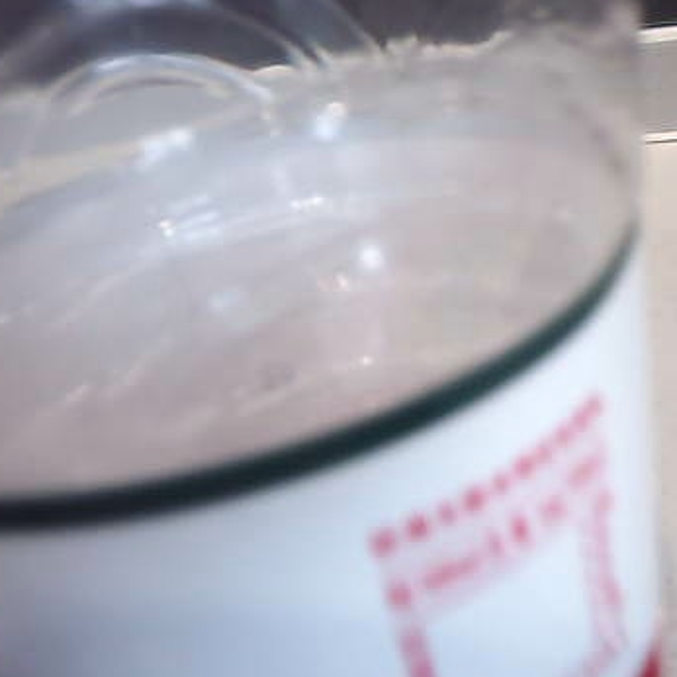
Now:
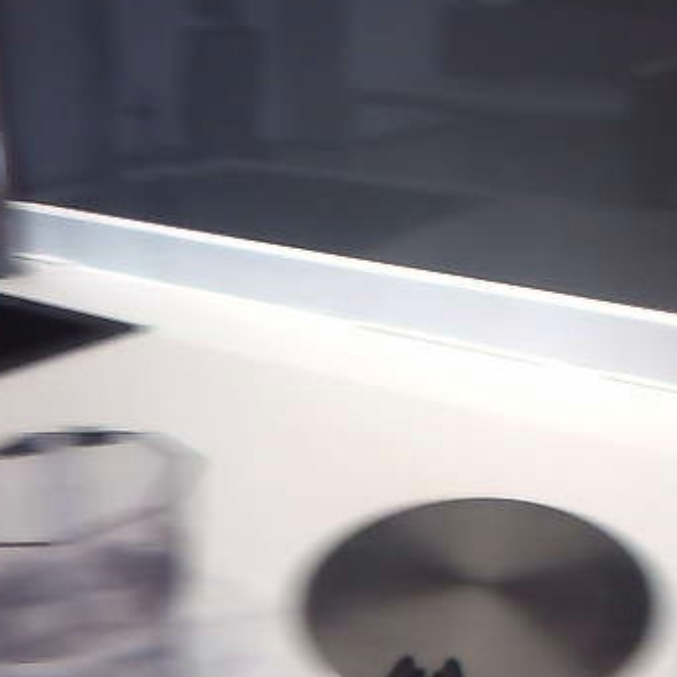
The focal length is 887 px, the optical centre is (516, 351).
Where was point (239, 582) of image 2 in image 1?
out of view
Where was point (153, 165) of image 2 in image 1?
out of view
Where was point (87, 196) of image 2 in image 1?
out of view
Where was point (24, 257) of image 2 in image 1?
out of view
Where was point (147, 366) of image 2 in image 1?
out of view
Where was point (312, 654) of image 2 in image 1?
out of view
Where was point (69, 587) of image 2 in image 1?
out of view
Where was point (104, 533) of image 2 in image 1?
out of view
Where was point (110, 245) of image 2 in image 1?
out of view
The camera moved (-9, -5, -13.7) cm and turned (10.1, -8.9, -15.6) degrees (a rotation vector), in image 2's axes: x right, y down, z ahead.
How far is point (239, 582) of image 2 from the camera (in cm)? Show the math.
Same point in image 1: out of view, so can't triangulate
Estimated depth ≈ 41.3 cm
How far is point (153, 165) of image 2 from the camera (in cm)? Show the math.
Same point in image 1: out of view, so can't triangulate
Estimated depth ≈ 83.8 cm
